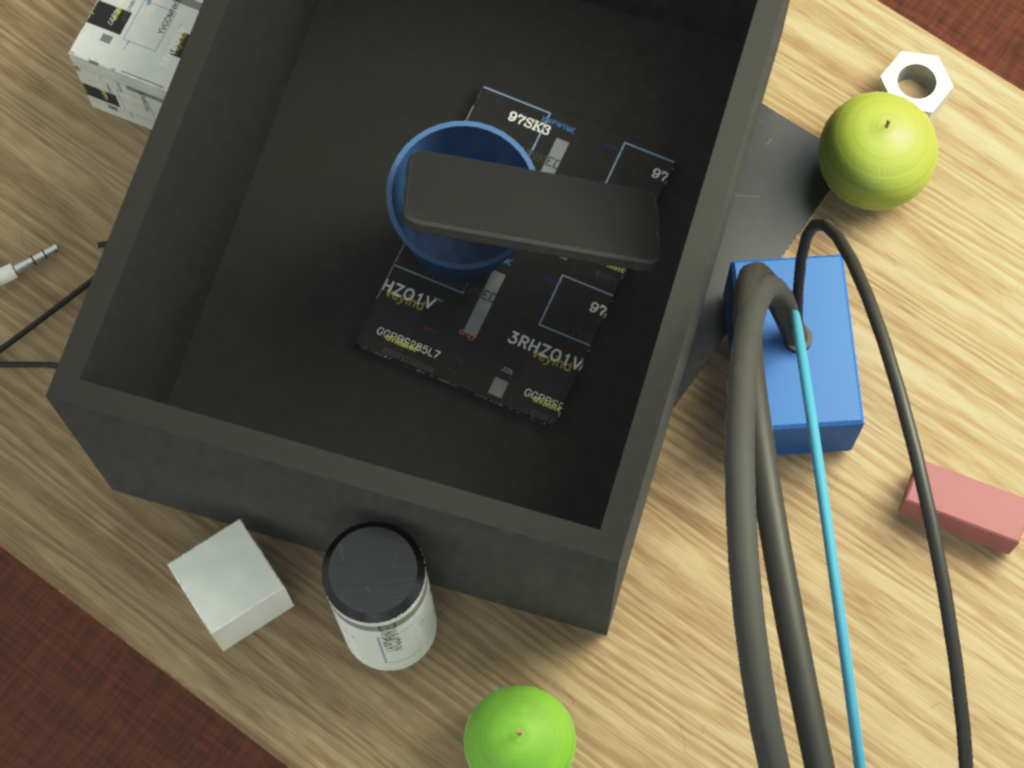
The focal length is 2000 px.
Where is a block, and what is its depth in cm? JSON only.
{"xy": [231, 584], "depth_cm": 110.2}
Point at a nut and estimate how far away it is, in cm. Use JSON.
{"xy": [922, 73], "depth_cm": 124.2}
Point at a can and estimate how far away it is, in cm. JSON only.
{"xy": [380, 595], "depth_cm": 101.1}
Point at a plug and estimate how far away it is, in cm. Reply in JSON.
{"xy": [26, 263], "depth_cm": 120.9}
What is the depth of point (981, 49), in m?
1.993
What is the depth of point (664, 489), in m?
1.167
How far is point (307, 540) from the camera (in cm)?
114.0
